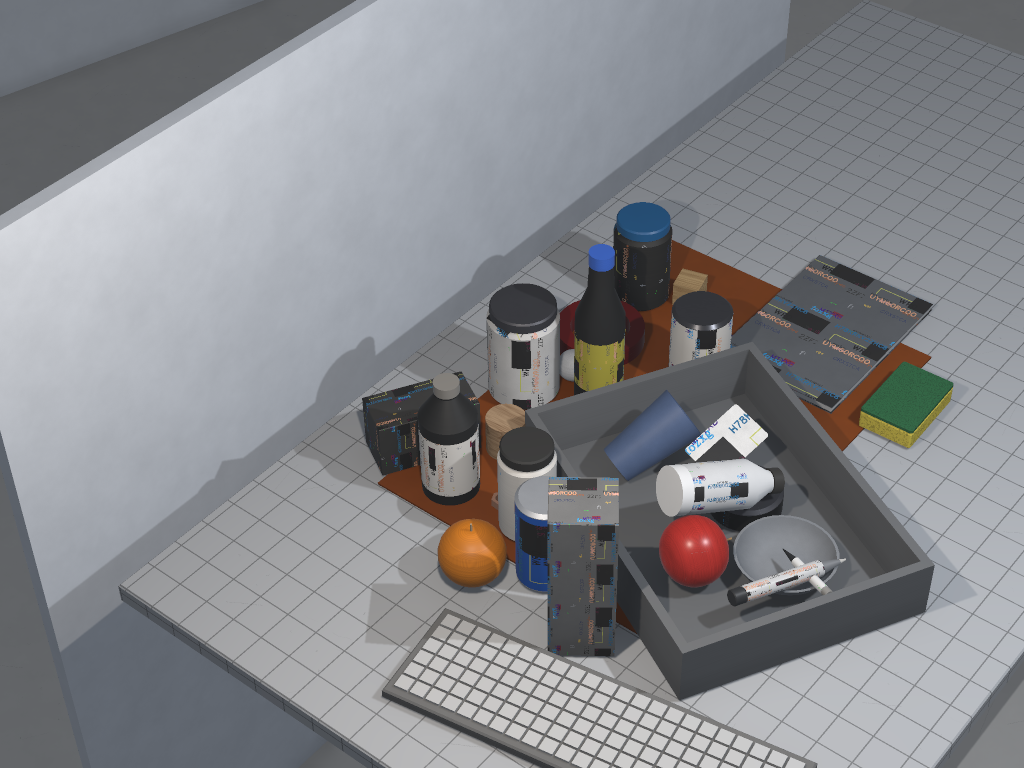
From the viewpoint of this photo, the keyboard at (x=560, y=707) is 1.9 metres away.
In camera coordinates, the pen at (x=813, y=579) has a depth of 2.0 metres.
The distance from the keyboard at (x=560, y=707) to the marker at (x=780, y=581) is 0.3 metres.
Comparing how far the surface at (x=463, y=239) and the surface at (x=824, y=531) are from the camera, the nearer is the surface at (x=824, y=531).
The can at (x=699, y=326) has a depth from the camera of 2.2 metres.
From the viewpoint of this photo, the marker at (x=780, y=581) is 2.0 metres away.
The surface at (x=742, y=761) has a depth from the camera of 1.9 metres.
